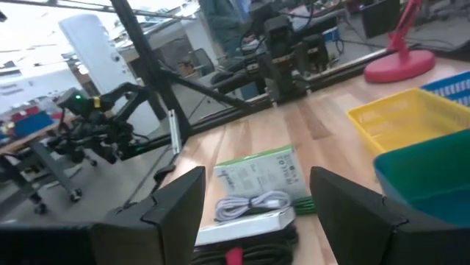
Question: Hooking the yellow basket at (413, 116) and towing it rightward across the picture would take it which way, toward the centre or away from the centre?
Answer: away from the centre

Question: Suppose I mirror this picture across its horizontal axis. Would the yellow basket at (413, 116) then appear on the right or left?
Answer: right

